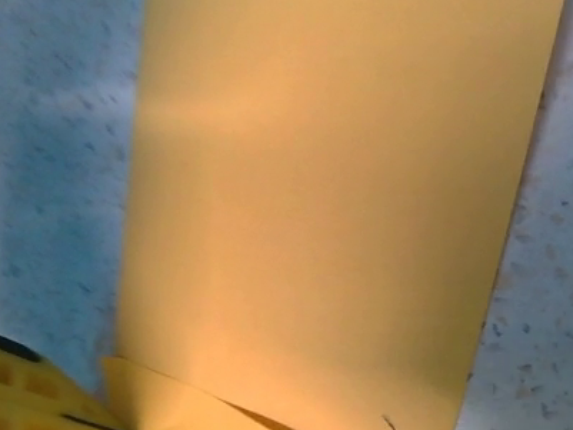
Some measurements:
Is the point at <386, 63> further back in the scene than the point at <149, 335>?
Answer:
No.
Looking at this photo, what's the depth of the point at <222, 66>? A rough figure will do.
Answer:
The camera is 0.14 m from the point at <222, 66>.
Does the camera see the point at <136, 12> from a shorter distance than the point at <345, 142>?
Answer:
No.
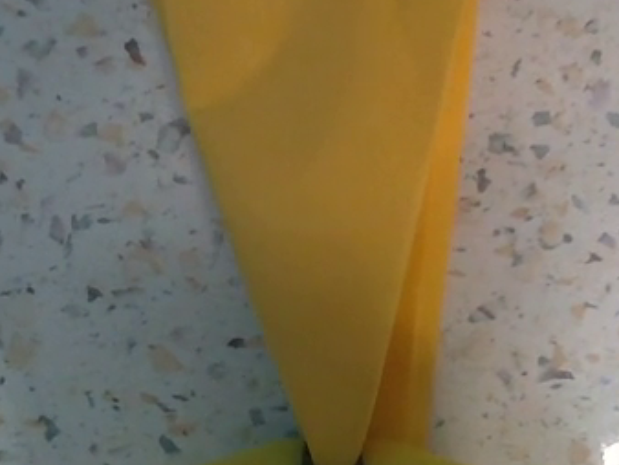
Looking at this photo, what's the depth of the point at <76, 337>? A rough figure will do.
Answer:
The camera is 0.10 m from the point at <76, 337>.
